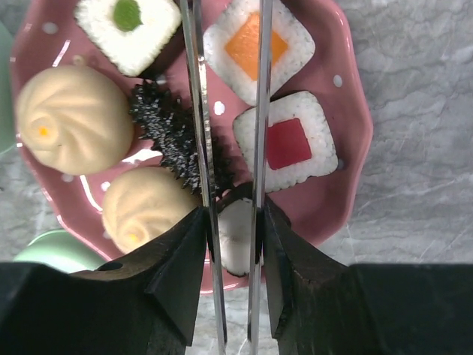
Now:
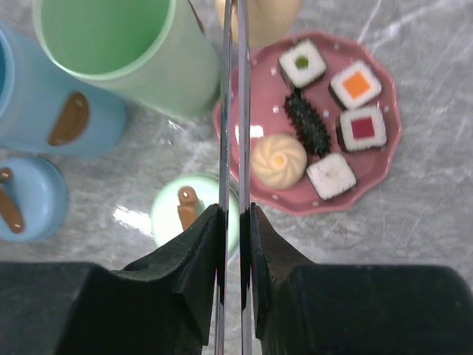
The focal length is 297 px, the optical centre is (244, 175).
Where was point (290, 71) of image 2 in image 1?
[107, 42]
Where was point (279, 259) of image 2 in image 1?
on the gripper
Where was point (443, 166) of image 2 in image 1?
[466, 170]
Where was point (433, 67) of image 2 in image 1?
out of view
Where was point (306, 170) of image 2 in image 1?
hidden
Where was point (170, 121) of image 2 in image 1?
out of view
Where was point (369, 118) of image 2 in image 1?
[295, 120]
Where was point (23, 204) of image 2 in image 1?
out of view
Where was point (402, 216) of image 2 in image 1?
[389, 260]
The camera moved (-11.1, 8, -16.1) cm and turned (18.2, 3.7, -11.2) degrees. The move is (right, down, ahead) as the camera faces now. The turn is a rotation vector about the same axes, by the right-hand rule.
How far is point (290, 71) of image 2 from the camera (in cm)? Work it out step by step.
Same point in image 1: (107, 42)
Lens distortion: small
Without the rotation = (107, 42) rotated by (-18.2, -3.7, 11.2) degrees = (116, 118)
Shift in x = 116 - 290 = -174 px
Pixels from centre = 116 - 244 = -128 px
Depth = (focal length × move right - pixels from centre × move ahead) / shift = (297 × (-11.1) - (-128) × (-16.1)) / (-174) = (-3296.7 - 2060.8) / (-174) = -5357.5 / (-174) = 30.8 cm
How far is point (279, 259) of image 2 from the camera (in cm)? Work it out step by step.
Same point in image 1: it moves with the camera, so can't triangulate
Estimated depth ≈ 8.1 cm
